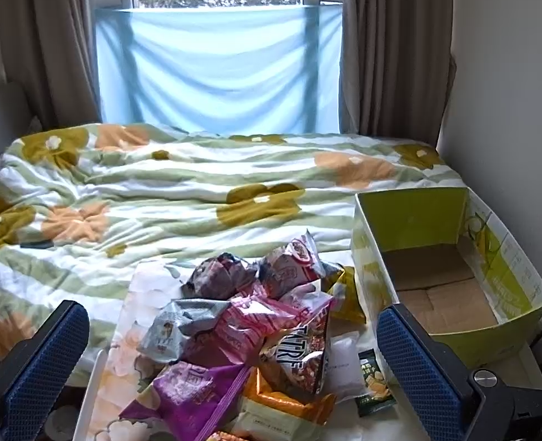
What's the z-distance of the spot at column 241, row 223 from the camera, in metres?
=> 1.011m
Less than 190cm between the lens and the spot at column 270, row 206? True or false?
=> true
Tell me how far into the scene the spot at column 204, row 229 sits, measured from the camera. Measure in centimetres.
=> 100.1cm
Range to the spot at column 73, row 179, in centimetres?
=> 116.2cm
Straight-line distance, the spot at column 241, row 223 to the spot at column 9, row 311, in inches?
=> 28.5in
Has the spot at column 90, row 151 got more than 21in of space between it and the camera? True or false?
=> true
